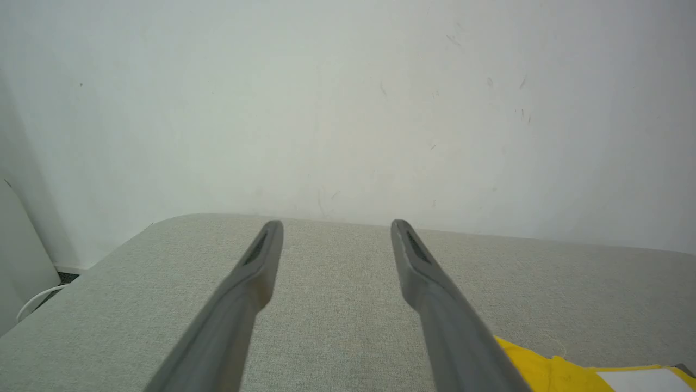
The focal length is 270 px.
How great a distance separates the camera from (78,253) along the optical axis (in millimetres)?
779

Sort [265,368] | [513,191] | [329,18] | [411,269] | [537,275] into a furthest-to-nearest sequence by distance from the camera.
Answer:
1. [513,191]
2. [329,18]
3. [537,275]
4. [265,368]
5. [411,269]

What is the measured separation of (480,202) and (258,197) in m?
0.522

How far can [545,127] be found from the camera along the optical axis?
0.521 m

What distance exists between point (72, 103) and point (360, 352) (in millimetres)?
810

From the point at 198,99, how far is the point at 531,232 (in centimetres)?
81.1

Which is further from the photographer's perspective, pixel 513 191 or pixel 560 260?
pixel 513 191

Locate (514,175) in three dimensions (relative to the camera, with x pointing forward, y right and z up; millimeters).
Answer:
(569, 364, 71)

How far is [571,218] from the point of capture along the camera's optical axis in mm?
601

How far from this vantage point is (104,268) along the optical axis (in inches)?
13.80

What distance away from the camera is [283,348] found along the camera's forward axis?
0.234 meters

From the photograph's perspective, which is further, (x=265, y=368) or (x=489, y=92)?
(x=489, y=92)

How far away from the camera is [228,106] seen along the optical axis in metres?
0.553

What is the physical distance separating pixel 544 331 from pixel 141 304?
1.392ft

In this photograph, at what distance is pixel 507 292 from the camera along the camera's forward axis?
313mm

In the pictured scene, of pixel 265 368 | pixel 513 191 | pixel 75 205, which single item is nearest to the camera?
pixel 265 368

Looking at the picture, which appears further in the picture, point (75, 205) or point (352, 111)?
point (75, 205)

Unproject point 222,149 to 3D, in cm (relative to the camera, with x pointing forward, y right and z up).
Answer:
(59.7, -28.0, 13.0)

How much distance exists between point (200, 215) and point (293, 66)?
13.37 inches

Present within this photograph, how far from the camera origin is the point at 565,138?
52.7cm

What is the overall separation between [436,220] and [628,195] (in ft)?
1.414

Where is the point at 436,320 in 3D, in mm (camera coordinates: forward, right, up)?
(69, 23, -30)

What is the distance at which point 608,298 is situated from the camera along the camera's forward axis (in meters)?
0.313
